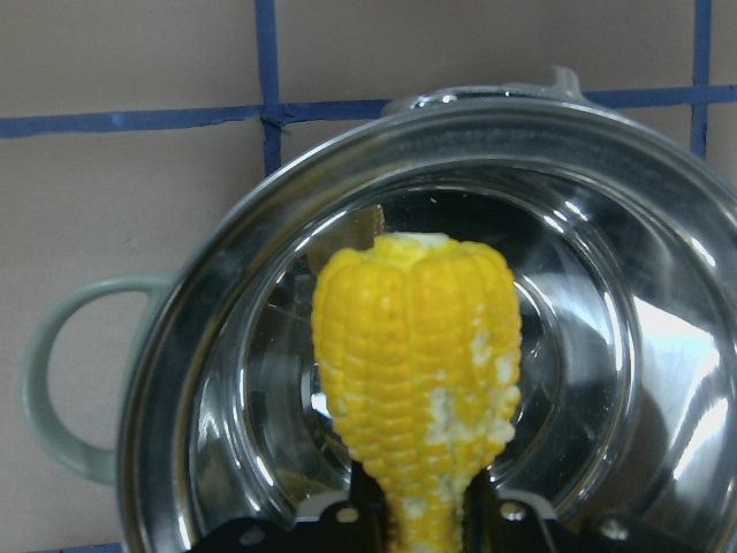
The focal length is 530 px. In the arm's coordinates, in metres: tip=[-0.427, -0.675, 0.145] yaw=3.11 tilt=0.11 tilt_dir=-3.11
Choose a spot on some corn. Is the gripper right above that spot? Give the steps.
Corn: at (416, 313)
Spot straight below the gripper: (413, 470)
Error right in the image ~ -0.005 m
Error up in the image ~ 0.055 m
Image right, in the arm's axes = (cos(yaw), sin(yaw)) = (cos(3.11), sin(3.11)) = (-1.000, 0.032)
Image up, in the arm's axes = (-sin(yaw), cos(yaw)) = (-0.032, -1.000)
Move = error right * image right + error up * image up = -0.005 * (-1.000, 0.032) + 0.055 * (-0.032, -1.000) = (0.003, -0.055) m
Target = tip + move = (-0.427, -0.675) + (0.003, -0.055) = (-0.424, -0.730) m
Length of the move = sqrt(0.003**2 + (-0.055)**2) = 0.055 m
Lined up (within 0.02 m)? 0.055 >= 0.02, so no
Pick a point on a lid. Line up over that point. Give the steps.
Lid: at (567, 213)
Spot straight below the gripper: (413, 470)
Error right in the image ~ 0.085 m
Error up in the image ~ 0.077 m
Image right, in the arm's axes = (cos(yaw), sin(yaw)) = (cos(3.11), sin(3.11)) = (-1.000, 0.032)
Image up, in the arm's axes = (-sin(yaw), cos(yaw)) = (-0.032, -1.000)
Move = error right * image right + error up * image up = 0.085 * (-1.000, 0.032) + 0.077 * (-0.032, -1.000) = (-0.087, -0.074) m
Target = tip + move = (-0.427, -0.675) + (-0.087, -0.074) = (-0.514, -0.749) m
Length of the move = sqrt((-0.087)**2 + (-0.074)**2) = 0.114 m
Lined up before moving (within 0.02 m)? 0.114 >= 0.02, so no
